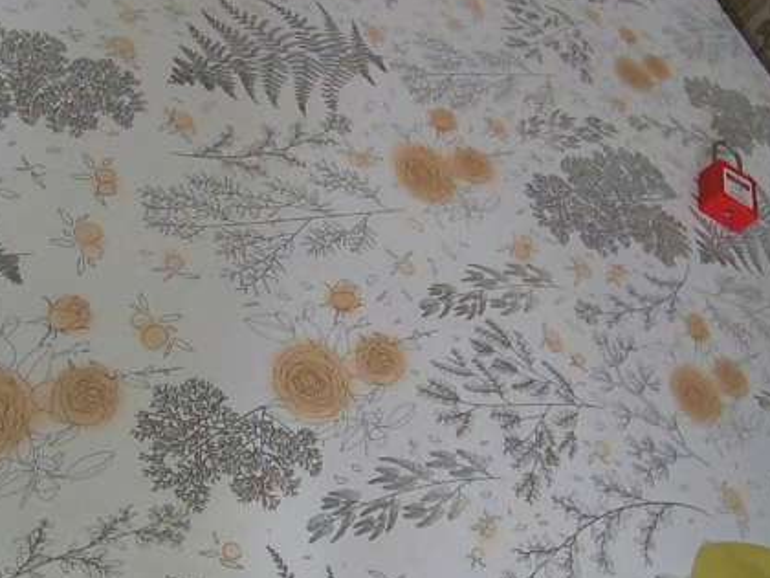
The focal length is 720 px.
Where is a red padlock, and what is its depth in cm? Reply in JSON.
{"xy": [726, 193], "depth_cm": 53.3}
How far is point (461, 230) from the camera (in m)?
0.437
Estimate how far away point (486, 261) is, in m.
0.433
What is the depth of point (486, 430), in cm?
37.4
